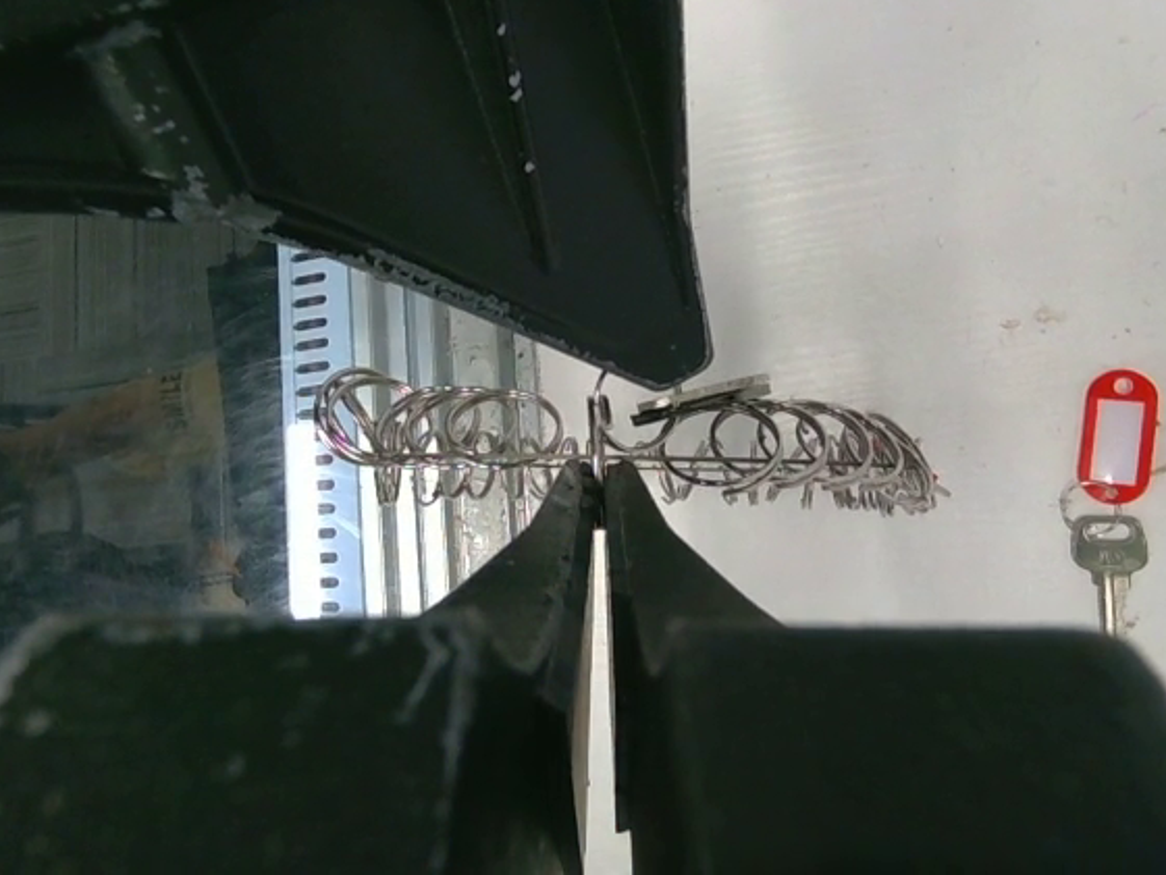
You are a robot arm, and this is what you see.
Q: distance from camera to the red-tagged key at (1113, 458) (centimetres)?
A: 29
